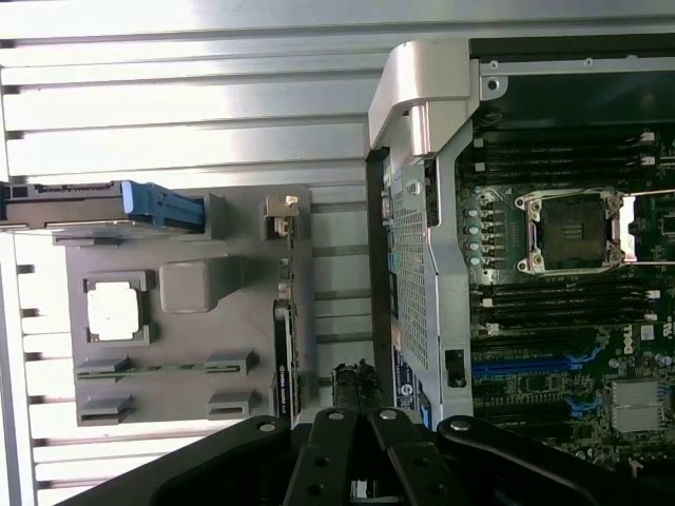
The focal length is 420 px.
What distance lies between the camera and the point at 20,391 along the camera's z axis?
0.375 meters

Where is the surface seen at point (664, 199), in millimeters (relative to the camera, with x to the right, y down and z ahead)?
(293, -52, 366)

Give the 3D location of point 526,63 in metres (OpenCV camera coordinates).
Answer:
(0.097, -0.099, 0.209)

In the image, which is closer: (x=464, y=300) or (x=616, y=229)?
(x=464, y=300)

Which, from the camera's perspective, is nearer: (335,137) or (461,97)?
(461,97)

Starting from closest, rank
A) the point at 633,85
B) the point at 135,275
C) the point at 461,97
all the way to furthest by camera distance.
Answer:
the point at 461,97 → the point at 633,85 → the point at 135,275

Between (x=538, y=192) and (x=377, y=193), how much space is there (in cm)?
14.2

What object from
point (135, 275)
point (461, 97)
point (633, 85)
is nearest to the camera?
point (461, 97)

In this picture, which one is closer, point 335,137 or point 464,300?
point 464,300

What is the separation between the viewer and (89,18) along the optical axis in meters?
0.366

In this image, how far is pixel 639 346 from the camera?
1.216ft

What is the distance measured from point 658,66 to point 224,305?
0.341 m

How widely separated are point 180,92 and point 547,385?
42.1 centimetres

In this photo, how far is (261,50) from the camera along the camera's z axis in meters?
0.370

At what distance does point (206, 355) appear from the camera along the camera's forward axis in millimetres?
372

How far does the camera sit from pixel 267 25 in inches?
14.52

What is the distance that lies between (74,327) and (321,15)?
13.98 inches

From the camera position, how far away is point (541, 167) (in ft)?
1.179

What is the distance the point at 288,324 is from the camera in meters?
0.296

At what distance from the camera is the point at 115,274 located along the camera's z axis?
0.356 metres

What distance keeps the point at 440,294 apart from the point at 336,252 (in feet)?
0.582

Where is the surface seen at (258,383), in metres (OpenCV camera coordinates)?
(-0.070, 0.113, 0.375)

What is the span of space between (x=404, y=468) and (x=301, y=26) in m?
0.383
